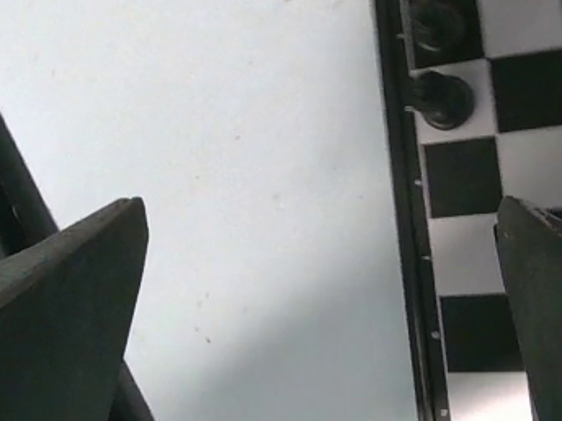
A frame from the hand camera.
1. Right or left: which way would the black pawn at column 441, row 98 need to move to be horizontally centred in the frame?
left
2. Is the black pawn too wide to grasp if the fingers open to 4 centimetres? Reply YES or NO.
NO
